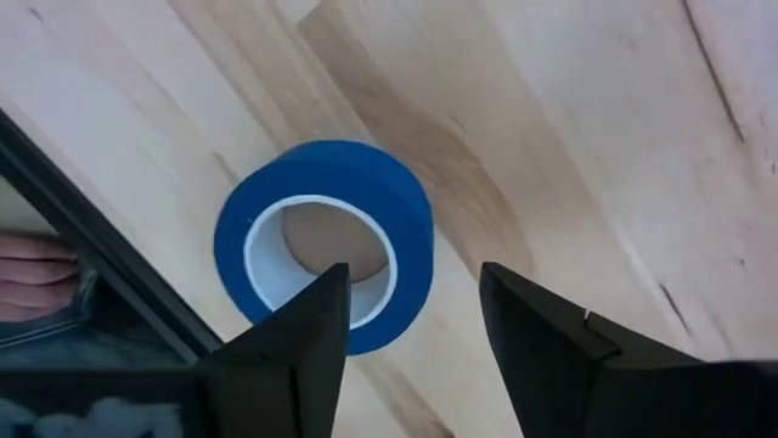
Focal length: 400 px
The side of the gripper that the blue tape at (322, 248) is on is the left.
Along where the gripper points, the separation between its tips and the blue tape at (322, 248) is 2.3cm.
